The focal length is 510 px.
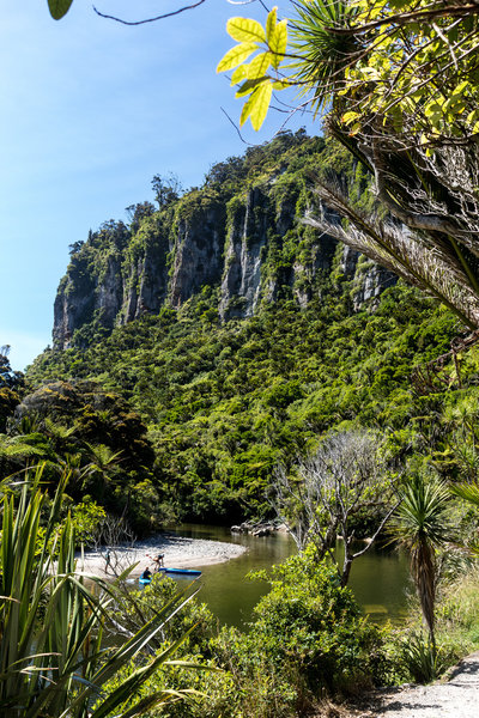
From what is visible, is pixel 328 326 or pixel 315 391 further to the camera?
pixel 328 326

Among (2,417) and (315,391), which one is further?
(315,391)

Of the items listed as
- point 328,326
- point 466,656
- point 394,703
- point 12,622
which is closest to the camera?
point 12,622

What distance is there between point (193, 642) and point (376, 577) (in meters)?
13.4

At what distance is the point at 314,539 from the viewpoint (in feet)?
29.6

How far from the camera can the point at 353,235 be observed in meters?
3.77

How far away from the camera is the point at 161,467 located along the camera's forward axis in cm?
3444

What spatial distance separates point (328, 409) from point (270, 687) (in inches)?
1488

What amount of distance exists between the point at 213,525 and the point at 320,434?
10.5m

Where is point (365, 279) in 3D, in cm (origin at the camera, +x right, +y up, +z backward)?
(1754, 1106, -7038)

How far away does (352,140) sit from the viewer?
10.5 ft

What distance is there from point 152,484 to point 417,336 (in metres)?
27.0

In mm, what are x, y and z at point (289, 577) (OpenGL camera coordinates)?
(665, -2926, -6785)

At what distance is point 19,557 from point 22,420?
1032 inches

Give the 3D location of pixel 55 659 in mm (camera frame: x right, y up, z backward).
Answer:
(-818, -1341, -2256)

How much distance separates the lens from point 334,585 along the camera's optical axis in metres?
6.77

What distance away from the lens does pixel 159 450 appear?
135 ft

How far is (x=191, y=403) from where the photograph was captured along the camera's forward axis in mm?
61969

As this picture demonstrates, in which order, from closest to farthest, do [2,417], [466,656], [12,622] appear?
1. [12,622]
2. [466,656]
3. [2,417]

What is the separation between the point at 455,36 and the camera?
67.4 inches

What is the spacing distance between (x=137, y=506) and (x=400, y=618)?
16916 mm

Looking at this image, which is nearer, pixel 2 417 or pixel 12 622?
pixel 12 622

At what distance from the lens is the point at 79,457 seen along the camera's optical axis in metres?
22.3
